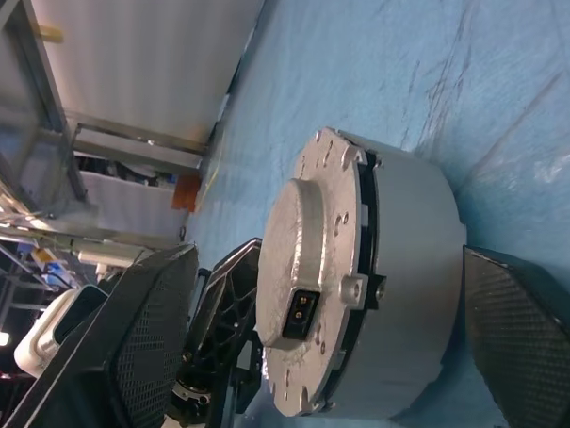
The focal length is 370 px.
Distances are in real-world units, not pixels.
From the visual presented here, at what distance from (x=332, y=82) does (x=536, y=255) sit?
7.51 inches

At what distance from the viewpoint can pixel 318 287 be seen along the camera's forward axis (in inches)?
3.89

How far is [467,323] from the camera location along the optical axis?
0.284ft

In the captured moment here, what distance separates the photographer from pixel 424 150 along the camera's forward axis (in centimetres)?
13.7

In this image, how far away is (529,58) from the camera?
10.1cm

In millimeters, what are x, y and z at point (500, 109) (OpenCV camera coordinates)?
(62, -30, 107)

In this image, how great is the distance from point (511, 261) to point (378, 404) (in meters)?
0.050

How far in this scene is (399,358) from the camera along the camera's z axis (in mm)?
93

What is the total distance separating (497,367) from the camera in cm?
7.7

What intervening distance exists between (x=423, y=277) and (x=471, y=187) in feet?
0.125

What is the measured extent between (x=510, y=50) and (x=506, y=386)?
0.091 metres

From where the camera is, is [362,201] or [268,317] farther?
[268,317]

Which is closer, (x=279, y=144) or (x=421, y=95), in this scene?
(x=421, y=95)

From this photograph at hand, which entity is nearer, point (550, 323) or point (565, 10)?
point (550, 323)

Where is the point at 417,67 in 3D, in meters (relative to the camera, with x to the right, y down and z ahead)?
(0.055, -0.060, 0.152)

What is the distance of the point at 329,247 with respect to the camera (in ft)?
0.328

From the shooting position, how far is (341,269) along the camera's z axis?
0.091 m
